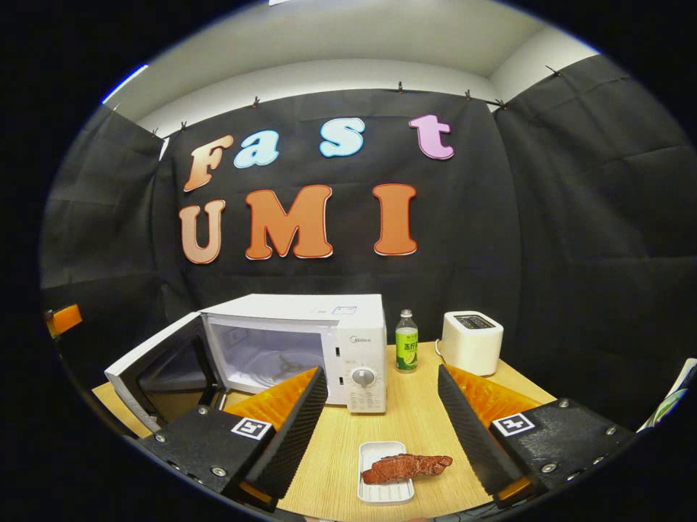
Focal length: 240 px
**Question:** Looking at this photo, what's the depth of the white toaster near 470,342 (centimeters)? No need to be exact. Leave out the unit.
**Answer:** 44

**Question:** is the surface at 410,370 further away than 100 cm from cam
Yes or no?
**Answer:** no

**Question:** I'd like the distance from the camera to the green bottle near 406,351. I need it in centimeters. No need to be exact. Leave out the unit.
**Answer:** 54

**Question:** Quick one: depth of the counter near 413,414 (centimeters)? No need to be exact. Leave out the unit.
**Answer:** 36

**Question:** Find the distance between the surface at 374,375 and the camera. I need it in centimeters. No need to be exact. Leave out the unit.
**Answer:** 36

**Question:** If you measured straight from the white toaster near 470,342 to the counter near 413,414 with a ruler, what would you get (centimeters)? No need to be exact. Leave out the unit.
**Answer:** 23

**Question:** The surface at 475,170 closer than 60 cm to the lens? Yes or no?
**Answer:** no

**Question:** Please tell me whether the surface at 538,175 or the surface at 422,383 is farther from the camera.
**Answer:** surface at 538,175

